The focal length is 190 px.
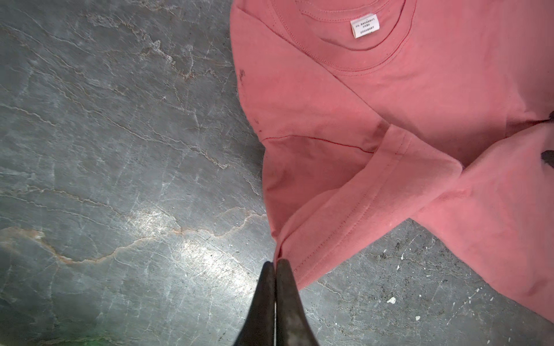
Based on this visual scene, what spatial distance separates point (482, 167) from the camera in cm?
23.2

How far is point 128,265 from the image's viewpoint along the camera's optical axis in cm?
16.3

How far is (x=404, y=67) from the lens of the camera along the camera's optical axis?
21.5 centimetres

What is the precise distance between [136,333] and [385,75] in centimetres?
33.3

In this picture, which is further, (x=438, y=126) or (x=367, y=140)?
(x=438, y=126)

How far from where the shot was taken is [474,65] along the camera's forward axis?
0.237 metres

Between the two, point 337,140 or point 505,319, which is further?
point 505,319

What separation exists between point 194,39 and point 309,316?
28.0 cm

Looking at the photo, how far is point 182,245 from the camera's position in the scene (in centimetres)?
17.3

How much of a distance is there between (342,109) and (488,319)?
37.6 centimetres

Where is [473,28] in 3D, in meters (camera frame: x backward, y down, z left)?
(-0.232, -0.152, -0.237)

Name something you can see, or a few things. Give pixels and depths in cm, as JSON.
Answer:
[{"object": "white label", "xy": [365, 25], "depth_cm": 19.8}]

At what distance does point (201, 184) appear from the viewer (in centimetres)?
17.5

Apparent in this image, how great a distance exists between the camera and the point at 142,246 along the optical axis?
165mm

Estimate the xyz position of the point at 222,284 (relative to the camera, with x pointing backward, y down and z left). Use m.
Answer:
(-0.184, 0.107, 0.051)

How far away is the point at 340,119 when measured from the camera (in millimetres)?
201

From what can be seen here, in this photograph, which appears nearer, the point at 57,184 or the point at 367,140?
the point at 57,184

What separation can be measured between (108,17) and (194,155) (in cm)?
11.9
